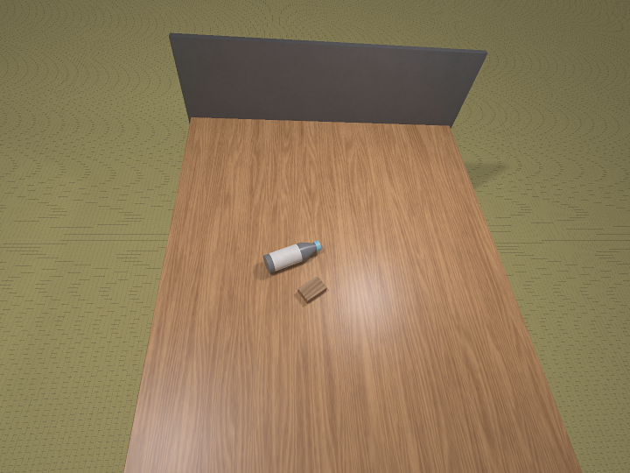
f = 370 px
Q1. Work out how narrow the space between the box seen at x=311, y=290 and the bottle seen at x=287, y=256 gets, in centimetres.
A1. 5.8 cm

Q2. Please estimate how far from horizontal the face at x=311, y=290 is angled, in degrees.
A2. 1 deg

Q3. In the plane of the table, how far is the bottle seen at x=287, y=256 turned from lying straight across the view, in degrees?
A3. 25 deg

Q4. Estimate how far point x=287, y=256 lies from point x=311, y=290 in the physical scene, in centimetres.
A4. 11.4 cm

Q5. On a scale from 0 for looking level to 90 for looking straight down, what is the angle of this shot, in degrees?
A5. 56 deg

